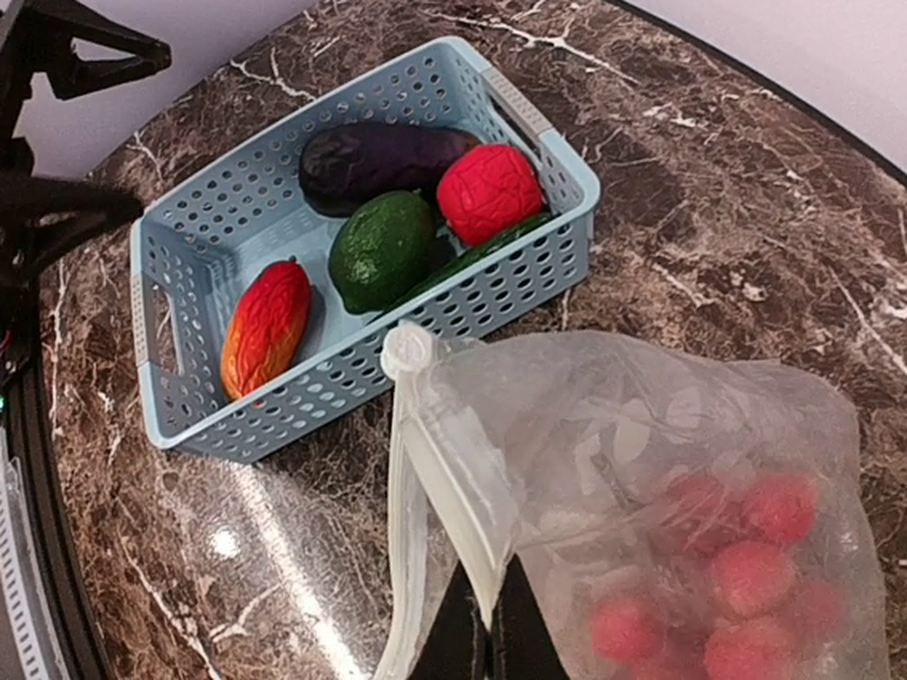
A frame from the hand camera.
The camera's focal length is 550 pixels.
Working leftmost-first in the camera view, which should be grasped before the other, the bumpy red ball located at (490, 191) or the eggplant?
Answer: the eggplant
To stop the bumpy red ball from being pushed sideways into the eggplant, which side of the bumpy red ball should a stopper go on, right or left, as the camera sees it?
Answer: left
